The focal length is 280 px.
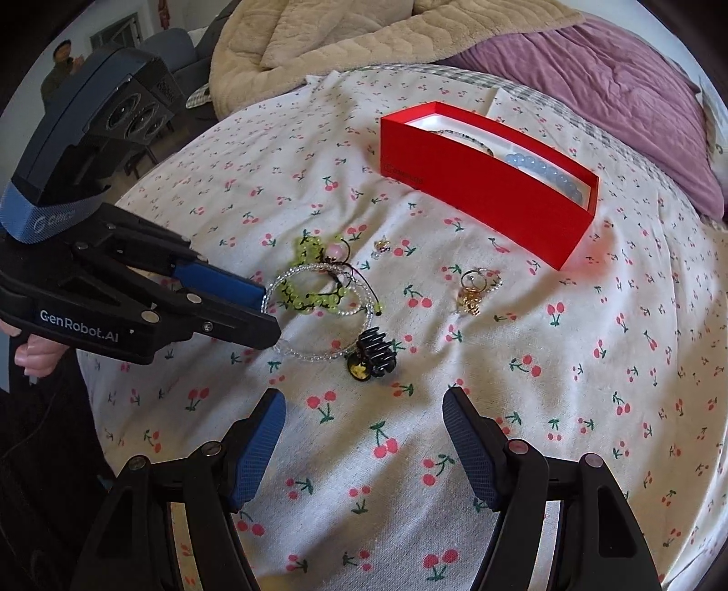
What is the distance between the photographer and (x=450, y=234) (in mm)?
180

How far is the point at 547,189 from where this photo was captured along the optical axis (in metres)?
0.137

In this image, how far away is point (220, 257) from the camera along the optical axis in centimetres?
18.0

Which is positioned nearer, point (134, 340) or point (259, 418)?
point (134, 340)

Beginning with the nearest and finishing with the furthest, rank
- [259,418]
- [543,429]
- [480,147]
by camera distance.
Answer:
[259,418] < [543,429] < [480,147]

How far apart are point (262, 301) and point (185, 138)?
7.188ft

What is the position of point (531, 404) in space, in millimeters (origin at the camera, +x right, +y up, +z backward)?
(85, -43, -121)

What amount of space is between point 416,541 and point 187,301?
13.5cm

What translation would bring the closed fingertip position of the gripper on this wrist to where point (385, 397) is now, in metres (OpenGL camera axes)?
(0.009, -0.001, -0.003)

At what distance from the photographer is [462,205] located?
0.197m

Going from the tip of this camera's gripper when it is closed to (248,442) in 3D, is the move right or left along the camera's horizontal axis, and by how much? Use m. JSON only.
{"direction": "left", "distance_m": 0.038}

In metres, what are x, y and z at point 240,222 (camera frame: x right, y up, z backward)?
(-0.100, 0.078, -0.200)

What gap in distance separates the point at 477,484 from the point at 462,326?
0.093 metres

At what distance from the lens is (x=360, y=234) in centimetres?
18.8

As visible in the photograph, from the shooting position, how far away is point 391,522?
0.317 feet

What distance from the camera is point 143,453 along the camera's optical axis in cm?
11.0

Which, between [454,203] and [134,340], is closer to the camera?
[134,340]

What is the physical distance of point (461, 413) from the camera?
0.096 metres

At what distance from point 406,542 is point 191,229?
27.3 cm

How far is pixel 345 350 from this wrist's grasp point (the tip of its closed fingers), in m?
0.029

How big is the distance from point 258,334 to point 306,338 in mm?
29

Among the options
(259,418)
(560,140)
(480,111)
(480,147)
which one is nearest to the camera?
(259,418)

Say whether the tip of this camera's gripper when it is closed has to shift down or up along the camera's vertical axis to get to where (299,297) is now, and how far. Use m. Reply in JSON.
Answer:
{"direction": "up", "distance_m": 0.049}

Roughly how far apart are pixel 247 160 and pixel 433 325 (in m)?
0.279

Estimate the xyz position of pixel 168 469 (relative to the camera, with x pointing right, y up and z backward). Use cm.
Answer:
(-6.2, -4.7, -6.3)

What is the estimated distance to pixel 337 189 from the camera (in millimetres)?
213

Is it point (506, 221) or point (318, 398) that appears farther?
point (506, 221)
